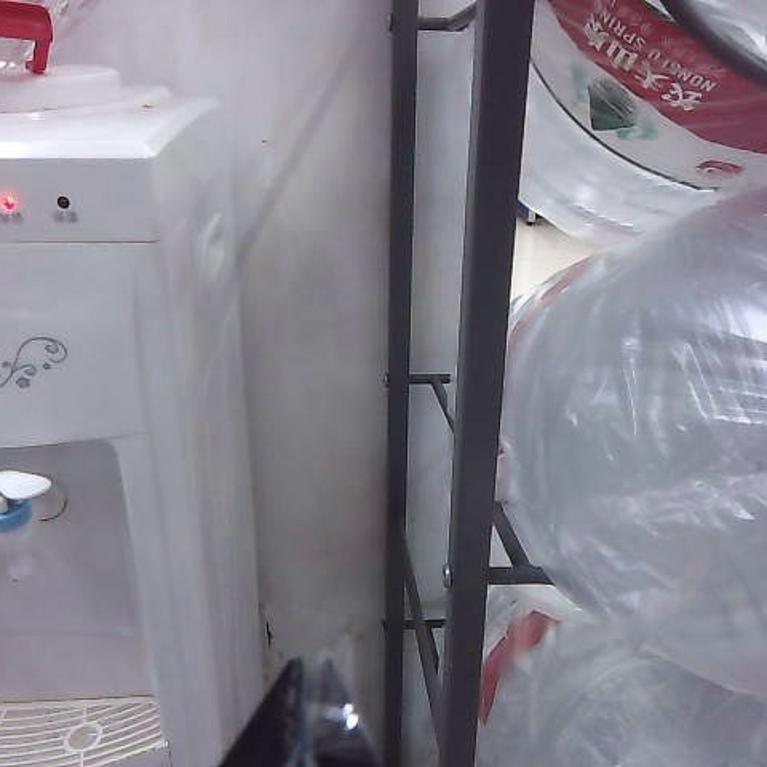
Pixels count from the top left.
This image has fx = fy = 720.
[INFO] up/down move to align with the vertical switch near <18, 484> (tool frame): 6 inches down
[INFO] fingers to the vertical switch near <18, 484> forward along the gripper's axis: 9 inches
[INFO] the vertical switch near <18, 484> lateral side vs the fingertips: left
